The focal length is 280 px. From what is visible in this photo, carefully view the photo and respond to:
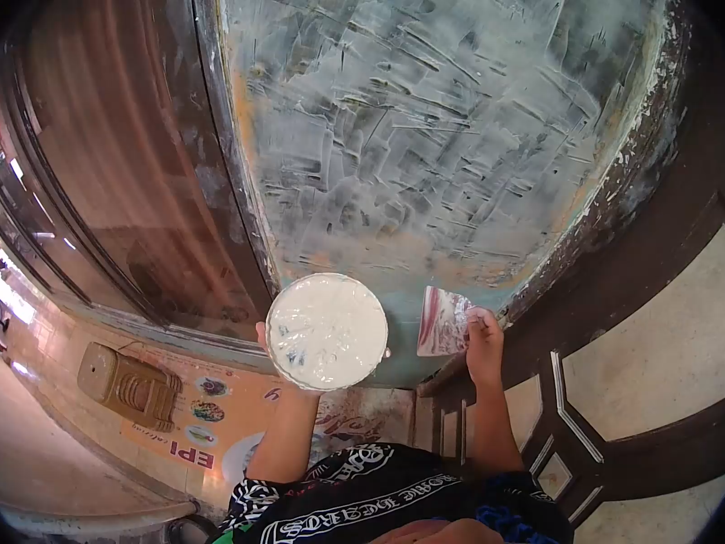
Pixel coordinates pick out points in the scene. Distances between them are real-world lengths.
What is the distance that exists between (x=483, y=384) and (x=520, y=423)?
35.5 centimetres

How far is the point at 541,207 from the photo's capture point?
1.302ft

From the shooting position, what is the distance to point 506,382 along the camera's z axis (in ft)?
2.345

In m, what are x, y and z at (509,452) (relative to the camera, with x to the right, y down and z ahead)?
(0.250, 0.302, 0.347)

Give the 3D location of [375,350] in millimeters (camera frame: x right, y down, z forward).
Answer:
(16, 96, 332)

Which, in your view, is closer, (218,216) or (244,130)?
(244,130)

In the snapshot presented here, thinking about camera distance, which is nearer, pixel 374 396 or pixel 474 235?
pixel 474 235

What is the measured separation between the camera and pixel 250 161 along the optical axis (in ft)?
1.248

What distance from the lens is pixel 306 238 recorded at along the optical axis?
51.9cm

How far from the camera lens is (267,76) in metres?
0.269

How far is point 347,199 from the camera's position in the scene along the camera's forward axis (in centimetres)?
43.6

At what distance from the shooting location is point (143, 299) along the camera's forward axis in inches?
35.35

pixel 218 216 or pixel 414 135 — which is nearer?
pixel 414 135

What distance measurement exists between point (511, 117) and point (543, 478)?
72.3cm

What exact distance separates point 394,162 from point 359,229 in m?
0.150

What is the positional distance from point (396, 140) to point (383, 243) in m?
0.211

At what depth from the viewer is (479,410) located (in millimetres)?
407

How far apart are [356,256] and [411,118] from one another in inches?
11.88

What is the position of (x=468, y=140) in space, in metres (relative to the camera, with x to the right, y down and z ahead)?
(0.143, -0.177, 0.325)

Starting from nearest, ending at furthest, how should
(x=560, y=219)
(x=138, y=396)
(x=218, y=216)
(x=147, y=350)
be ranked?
(x=560, y=219) < (x=218, y=216) < (x=138, y=396) < (x=147, y=350)

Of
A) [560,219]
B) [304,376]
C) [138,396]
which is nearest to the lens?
[304,376]

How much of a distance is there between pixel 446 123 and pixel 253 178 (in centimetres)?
30.1

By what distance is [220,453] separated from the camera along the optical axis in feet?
3.752
